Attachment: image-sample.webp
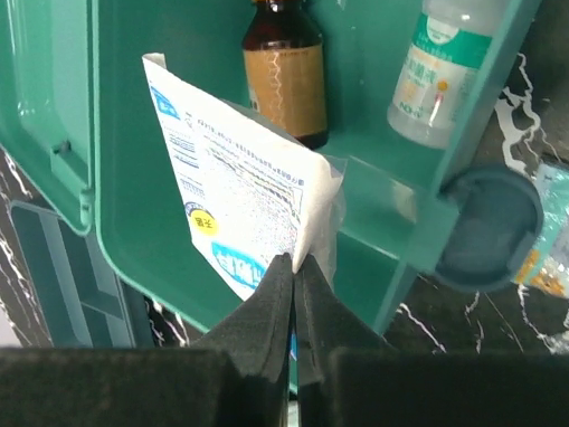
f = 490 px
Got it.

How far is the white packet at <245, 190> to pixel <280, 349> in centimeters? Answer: 7.7 centimetres
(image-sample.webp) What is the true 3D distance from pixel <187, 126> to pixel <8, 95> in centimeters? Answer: 26.0 centimetres
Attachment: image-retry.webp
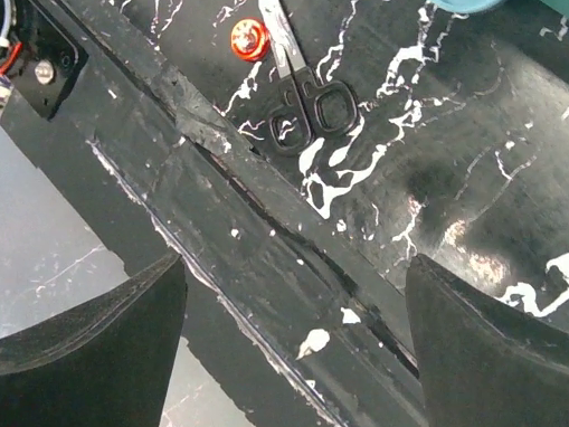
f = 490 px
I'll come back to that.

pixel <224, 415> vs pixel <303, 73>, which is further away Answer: Pixel <224, 415>
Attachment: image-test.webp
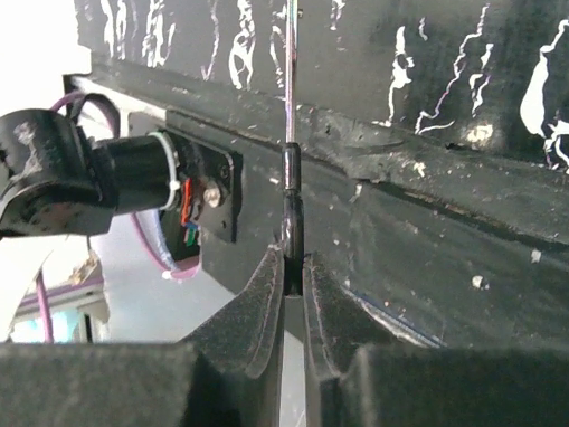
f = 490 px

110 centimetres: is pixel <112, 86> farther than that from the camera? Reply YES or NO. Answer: NO
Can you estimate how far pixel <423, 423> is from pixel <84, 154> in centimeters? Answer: 35.7 centimetres
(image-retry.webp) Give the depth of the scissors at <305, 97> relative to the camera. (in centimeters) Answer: 29.7 centimetres
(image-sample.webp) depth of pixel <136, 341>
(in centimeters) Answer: 49.4 centimetres
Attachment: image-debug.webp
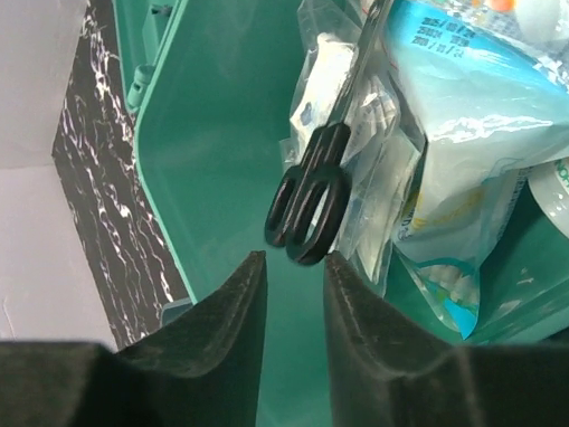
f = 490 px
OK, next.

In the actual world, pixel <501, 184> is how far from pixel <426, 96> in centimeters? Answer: 4.4 centimetres
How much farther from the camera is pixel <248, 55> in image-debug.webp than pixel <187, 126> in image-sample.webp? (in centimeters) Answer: 5.2 centimetres
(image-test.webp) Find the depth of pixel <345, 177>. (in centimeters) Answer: 26.3 centimetres
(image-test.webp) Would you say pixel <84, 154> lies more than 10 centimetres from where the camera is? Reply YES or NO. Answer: YES
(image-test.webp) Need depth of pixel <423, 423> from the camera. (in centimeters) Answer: 3.1 centimetres
